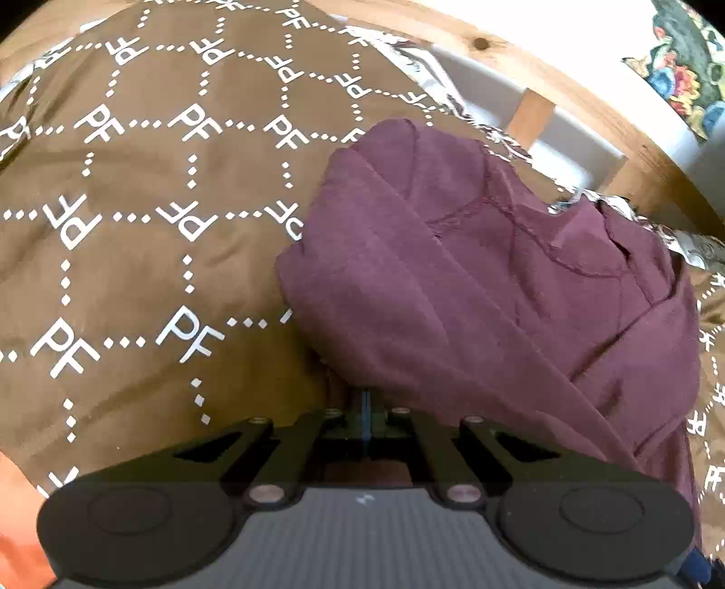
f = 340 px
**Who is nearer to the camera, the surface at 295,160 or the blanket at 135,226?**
Looks like the blanket at 135,226.

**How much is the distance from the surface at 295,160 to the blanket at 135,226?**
I get 12.7 cm.

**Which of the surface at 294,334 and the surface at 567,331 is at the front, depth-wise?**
The surface at 294,334 is closer to the camera.

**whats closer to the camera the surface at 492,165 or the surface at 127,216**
Looks like the surface at 127,216.

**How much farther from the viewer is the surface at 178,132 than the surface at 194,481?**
I'd say 11.0 cm.

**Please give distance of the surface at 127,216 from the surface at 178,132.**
About 7.0 cm.

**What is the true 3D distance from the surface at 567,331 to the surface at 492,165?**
~15.3 cm

